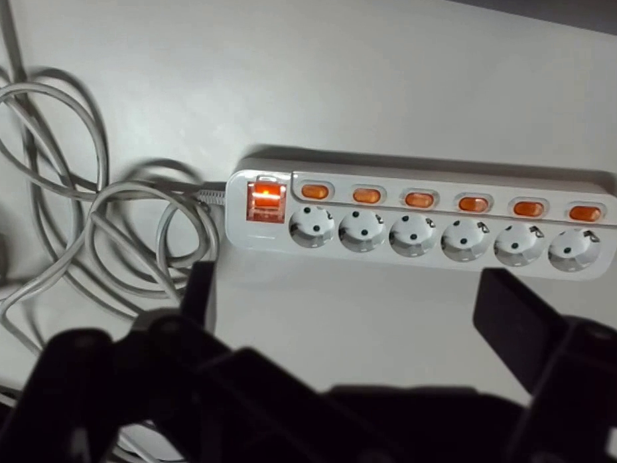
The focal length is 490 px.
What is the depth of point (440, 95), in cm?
39.4
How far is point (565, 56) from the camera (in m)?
0.371
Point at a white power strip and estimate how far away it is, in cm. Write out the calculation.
Position in the image: (377, 214)
Edge pixels: (420, 266), (427, 171)
Span in pixels = sqrt((427 - 420)^2 + (266 - 171)^2) = 95 px
True span: about 8.0 cm
Depth = focal length * true span / span in pixels = 490 * 8.0 / 95 = 41.3 cm
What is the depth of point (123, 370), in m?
0.110
